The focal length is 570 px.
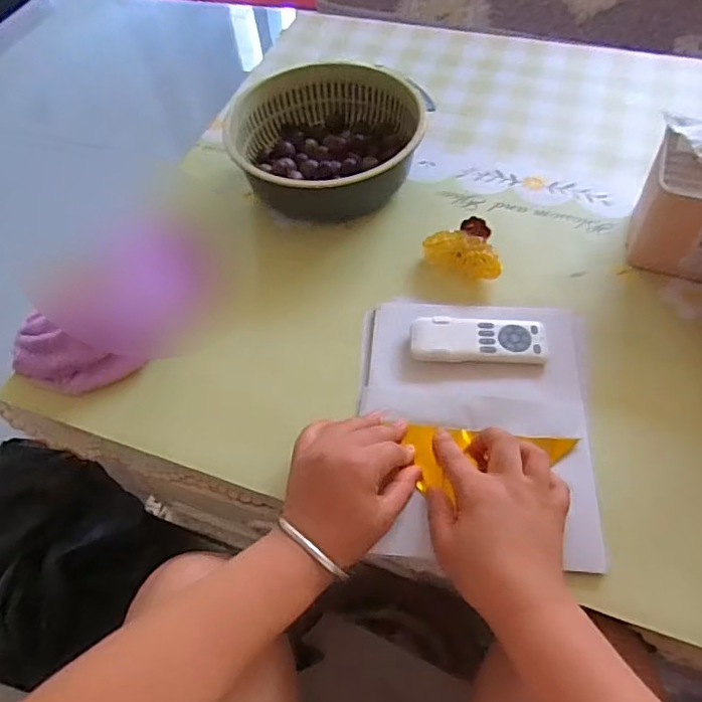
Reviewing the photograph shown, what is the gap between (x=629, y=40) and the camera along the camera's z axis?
1.155 m

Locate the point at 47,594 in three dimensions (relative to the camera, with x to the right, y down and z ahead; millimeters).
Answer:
(-383, 308, 726)

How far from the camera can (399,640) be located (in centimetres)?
68.9

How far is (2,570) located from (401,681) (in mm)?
560

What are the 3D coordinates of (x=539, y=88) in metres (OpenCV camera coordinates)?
(0.262, -0.365, 0.796)

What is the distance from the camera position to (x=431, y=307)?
56.0 centimetres

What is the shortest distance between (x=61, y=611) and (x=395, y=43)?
0.916 m

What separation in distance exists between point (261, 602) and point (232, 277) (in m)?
0.322

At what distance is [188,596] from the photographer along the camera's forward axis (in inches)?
14.96

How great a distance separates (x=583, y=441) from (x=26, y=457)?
706 millimetres

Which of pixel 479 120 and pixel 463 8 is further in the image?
pixel 463 8

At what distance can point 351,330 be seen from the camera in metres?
0.605

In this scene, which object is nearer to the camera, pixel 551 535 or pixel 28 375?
pixel 551 535

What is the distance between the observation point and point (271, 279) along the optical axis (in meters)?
0.593

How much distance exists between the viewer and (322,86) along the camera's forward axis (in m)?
0.726

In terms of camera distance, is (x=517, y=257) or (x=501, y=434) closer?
(x=501, y=434)

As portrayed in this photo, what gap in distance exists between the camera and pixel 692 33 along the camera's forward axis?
1.107 metres

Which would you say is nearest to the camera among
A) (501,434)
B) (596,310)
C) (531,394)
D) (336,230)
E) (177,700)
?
(177,700)

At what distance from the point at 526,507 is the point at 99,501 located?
24.85 inches

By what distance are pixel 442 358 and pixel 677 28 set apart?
1.016m

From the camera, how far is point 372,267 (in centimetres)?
64.3

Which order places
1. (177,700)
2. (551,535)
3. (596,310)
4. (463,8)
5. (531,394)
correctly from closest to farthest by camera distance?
1. (177,700)
2. (551,535)
3. (531,394)
4. (596,310)
5. (463,8)

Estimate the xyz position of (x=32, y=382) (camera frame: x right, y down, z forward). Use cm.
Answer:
(-30.5, 3.0, 55.0)
